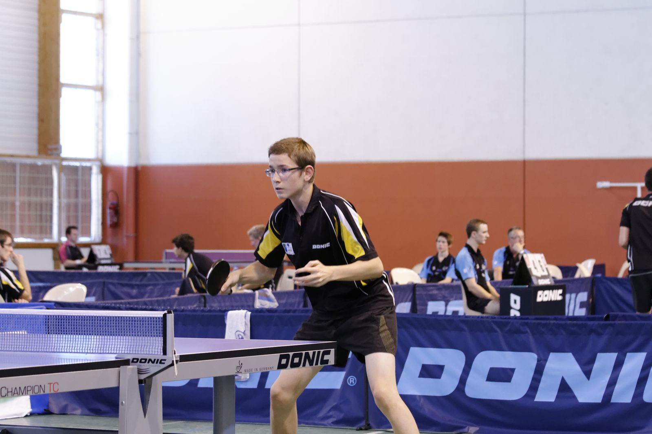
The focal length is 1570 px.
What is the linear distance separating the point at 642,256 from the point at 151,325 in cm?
909

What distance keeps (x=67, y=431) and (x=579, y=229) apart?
2500 cm

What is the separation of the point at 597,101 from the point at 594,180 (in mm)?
1515

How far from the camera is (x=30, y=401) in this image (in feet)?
43.2

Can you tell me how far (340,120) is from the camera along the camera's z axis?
106 feet

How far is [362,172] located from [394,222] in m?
1.22

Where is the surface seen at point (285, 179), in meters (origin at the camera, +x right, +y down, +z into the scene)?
(-0.17, -0.16, 6.81)

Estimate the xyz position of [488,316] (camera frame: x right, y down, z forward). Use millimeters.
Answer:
(1201, 737, 11577)

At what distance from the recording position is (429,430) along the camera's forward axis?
1150cm

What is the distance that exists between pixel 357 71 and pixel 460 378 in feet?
68.8

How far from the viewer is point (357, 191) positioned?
32253 mm

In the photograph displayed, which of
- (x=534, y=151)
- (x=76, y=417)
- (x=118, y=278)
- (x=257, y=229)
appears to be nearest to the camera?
(x=76, y=417)

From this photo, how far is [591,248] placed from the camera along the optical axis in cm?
3039

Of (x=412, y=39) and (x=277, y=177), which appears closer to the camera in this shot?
(x=277, y=177)

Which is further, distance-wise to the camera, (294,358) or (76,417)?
(76,417)

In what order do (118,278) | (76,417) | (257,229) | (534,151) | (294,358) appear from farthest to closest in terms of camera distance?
(534,151)
(118,278)
(257,229)
(76,417)
(294,358)

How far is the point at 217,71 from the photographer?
33.8 m

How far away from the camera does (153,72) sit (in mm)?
34625

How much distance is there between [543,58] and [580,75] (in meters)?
0.82

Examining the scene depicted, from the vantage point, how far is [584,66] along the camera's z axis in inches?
1189

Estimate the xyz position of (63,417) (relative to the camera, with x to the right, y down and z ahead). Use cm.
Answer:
(-217, 166, 1294)

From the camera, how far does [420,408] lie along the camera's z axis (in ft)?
38.1

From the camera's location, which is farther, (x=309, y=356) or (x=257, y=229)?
(x=257, y=229)
